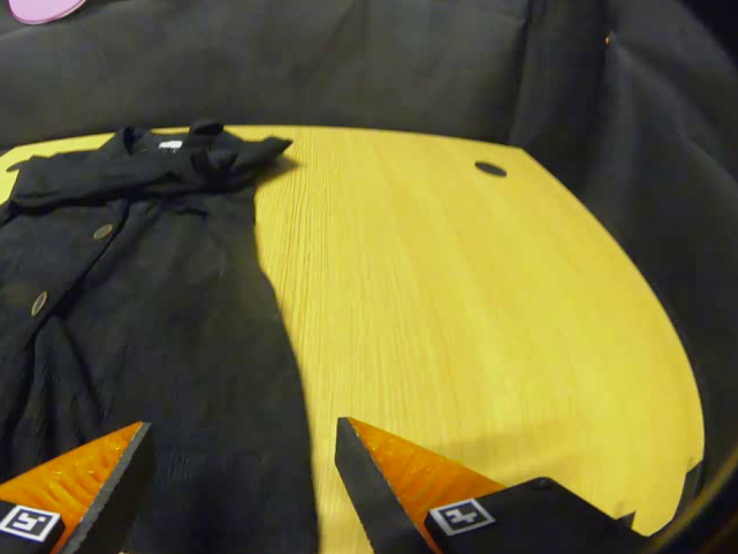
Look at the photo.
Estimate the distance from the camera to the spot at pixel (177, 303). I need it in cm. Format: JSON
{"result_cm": 23.1}
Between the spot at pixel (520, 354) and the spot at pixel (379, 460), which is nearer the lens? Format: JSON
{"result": "spot at pixel (379, 460)"}
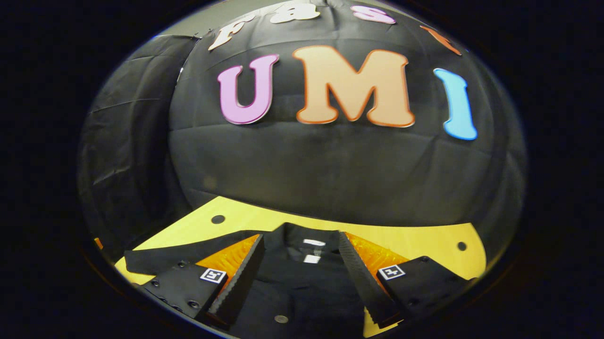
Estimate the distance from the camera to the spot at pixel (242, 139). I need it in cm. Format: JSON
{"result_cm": 49.4}
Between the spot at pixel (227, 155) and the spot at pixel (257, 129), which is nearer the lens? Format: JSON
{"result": "spot at pixel (257, 129)"}
